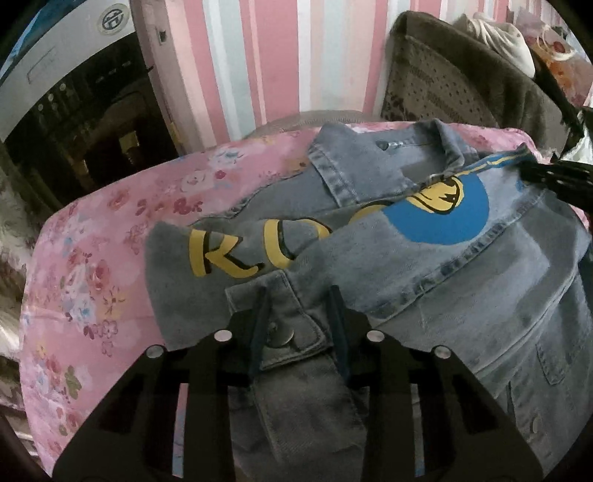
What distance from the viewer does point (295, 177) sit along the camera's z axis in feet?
0.540

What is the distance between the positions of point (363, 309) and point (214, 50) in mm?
657

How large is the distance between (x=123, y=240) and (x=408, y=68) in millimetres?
813

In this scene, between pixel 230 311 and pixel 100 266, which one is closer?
pixel 230 311

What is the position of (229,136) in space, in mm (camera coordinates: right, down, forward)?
(-216, -327, 667)

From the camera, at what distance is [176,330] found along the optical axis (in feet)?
0.348

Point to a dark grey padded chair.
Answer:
(463, 74)

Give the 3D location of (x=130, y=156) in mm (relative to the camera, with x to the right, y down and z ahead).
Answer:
(-317, -156, 334)

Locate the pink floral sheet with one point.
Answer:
(85, 267)

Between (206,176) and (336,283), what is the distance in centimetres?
16.4

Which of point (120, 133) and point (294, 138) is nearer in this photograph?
point (294, 138)

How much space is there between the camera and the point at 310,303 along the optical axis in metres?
0.111

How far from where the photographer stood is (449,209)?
0.414 ft

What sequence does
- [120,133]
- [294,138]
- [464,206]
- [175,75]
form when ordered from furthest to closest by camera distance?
[175,75] → [120,133] → [294,138] → [464,206]

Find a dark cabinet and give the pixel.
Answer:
(74,122)

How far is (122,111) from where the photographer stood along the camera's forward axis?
24.2 centimetres

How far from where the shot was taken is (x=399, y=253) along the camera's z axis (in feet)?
0.388

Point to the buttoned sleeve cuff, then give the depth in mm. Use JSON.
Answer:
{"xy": [282, 323], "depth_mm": 106}

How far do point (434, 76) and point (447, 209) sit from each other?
0.601 metres

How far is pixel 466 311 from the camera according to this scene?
0.330 feet

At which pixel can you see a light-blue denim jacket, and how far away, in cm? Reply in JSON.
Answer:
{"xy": [463, 282], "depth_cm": 11.2}

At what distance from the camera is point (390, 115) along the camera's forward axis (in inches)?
27.54
